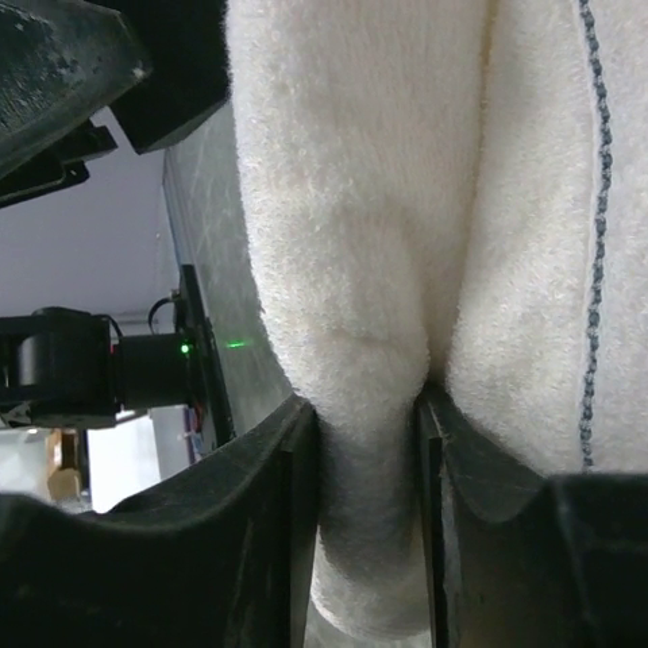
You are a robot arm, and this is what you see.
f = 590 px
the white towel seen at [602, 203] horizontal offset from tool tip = right by 4.4cm
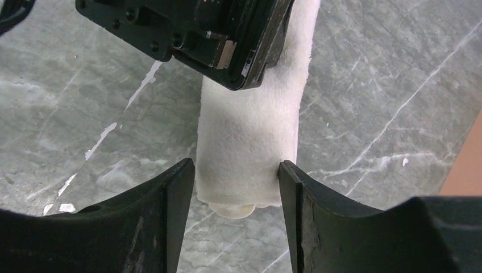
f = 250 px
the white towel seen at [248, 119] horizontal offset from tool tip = right by 0.8cm
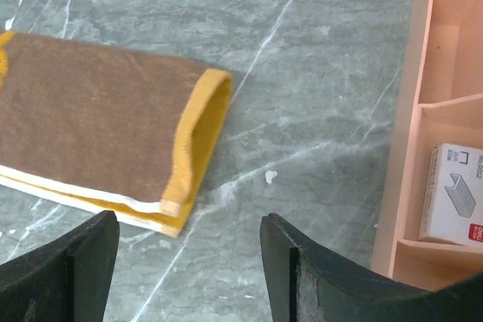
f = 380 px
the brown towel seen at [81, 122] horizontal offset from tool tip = left by 9.0cm
